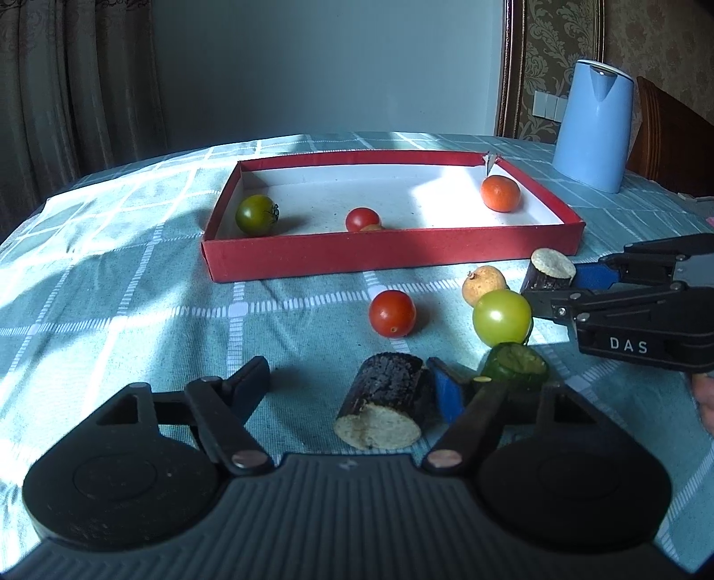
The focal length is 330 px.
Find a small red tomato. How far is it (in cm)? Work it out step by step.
Location: (392, 311)
Endpoints: (368, 313), (416, 313)
Size in the image = 416 - 368 = 48 px
True size ≈ 2.6 cm
Depth = focal length * true size / size in the image = 330 * 2.6 / 48 = 17.9 cm
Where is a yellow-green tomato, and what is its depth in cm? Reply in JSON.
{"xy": [502, 312], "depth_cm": 16.2}
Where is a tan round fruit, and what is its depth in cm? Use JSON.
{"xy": [487, 279], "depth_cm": 19.0}
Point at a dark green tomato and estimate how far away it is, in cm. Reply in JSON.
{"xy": [256, 214], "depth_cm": 25.2}
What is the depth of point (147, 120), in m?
0.976
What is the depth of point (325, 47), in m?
0.898
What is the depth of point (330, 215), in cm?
29.9
